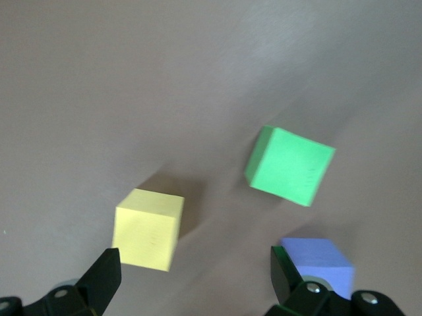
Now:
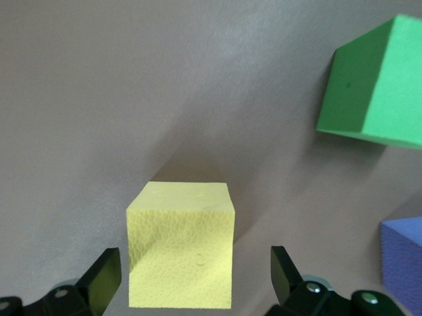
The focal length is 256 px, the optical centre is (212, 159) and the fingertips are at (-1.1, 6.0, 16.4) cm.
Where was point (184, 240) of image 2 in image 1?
[146, 228]
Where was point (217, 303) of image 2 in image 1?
[158, 266]
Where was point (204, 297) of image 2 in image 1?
[152, 262]
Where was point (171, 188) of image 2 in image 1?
[147, 196]
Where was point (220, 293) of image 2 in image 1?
[161, 261]
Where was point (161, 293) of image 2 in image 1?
[129, 255]
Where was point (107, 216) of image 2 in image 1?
[106, 206]
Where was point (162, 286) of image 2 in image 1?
[130, 252]
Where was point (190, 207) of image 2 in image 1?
[152, 210]
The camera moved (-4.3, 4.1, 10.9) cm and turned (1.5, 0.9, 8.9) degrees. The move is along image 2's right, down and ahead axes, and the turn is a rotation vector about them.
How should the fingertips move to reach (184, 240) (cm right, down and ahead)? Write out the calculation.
In image 1: (146, 228)
Lens distortion: small
Without the rotation = (146, 228) rotated by (-1.5, -0.9, -8.9) degrees = (153, 245)
Disparity in x = 153 - 184 = -31 px
Pixels from centre = 153 - 212 = -59 px
Depth = (focal length * move right - pixels from centre * move ahead) / disparity = (256 * (-4.3) - (-59) * 10.9) / (-31) = (-1100.8 - (-643.1)) / (-31) = -457.7 / (-31) = 14.8 cm
Right of the camera = (x - centre x) * depth / focal length = (184 - 212) * 14.8 / 256 = -1.6 cm
Down from the camera = (y - centre y) * depth / focal length = (240 - 159) * 14.8 / 256 = 4.7 cm
Offset = (right, down, depth) - fingertips = (-1.6, 4.7, 14.8) - (-1.1, 6.0, 16.4) = (-0.5, -1.3, -1.6) cm
Would the fingertips close on that exact spot? maybe
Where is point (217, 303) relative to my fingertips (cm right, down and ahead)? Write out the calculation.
In image 1: (158, 266)
Lens distortion: small
Without the rotation = (158, 266) rotated by (-1.5, -0.9, -8.9) degrees = (171, 282)
Disparity in x = 171 - 217 = -46 px
Pixels from centre = 171 - 212 = -41 px
Depth = (focal length * move right - pixels from centre * move ahead) / disparity = (256 * (-4.3) - (-41) * 10.9) / (-46) = (-1100.8 - (-446.9)) / (-46) = -653.9 / (-46) = 14.2 cm
Right of the camera = (x - centre x) * depth / focal length = (217 - 212) * 14.2 / 256 = 0.3 cm
Down from the camera = (y - centre y) * depth / focal length = (303 - 159) * 14.2 / 256 = 8.0 cm
Offset = (right, down, depth) - fingertips = (0.3, 8.0, 14.2) - (-1.1, 6.0, 16.4) = (1.4, 2.0, -2.2) cm
Would the fingertips close on that exact spot? no
